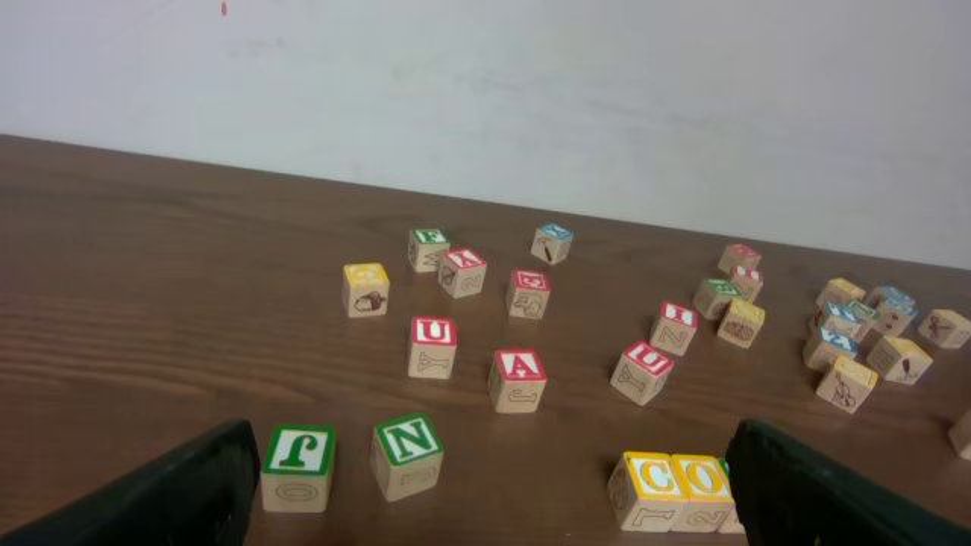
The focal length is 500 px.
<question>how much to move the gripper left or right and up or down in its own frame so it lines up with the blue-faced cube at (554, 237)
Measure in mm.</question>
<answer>67 millimetres to the right; 117 millimetres down</answer>
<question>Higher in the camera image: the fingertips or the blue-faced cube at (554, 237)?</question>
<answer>the blue-faced cube at (554, 237)</answer>
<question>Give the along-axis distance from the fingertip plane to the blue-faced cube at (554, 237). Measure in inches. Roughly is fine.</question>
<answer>16 inches</answer>
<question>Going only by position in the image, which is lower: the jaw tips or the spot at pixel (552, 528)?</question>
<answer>the spot at pixel (552, 528)</answer>
